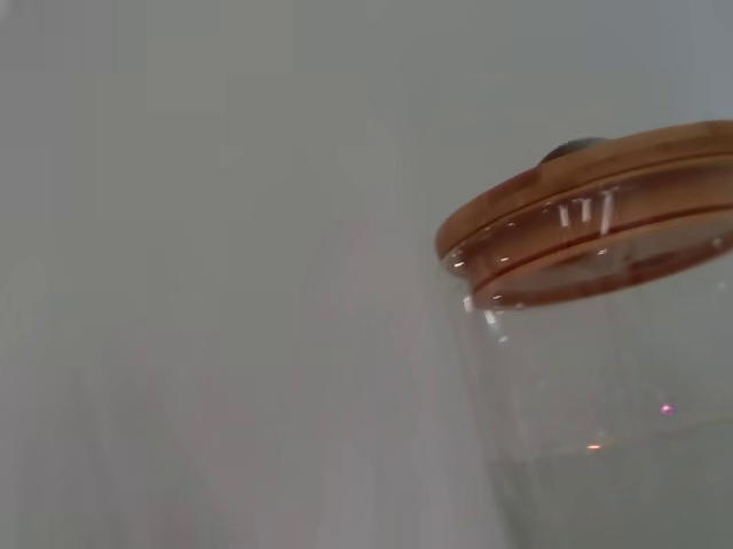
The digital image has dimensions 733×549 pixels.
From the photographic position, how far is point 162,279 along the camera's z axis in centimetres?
52.2

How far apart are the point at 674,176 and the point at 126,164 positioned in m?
0.420

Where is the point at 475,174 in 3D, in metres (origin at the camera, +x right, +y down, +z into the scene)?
(0.065, -0.065, 0.443)

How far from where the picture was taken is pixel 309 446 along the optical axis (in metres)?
0.467

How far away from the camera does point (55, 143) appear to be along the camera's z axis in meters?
0.569

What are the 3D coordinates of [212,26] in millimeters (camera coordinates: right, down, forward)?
(-122, -189, 528)

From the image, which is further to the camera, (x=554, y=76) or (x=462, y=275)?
(x=554, y=76)

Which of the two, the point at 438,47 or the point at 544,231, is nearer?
the point at 544,231

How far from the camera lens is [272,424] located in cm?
48.2

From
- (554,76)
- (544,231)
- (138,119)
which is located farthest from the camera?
(138,119)

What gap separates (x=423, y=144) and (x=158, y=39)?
0.797ft

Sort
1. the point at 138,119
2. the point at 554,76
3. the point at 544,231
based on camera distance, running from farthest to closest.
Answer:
the point at 138,119
the point at 554,76
the point at 544,231

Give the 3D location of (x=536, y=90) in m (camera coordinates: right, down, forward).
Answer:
(0.102, -0.117, 0.438)

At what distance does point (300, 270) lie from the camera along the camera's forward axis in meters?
0.473

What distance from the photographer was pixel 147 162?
544 mm

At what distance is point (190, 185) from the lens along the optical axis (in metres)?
0.531

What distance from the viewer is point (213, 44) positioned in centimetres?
52.7

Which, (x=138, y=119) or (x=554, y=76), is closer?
(x=554, y=76)

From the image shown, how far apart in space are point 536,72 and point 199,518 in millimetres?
377

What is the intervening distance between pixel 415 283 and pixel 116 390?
24.5 cm

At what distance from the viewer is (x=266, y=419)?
48.4 cm

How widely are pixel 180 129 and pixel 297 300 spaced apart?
0.175 metres

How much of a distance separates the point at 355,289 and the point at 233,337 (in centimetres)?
10.5
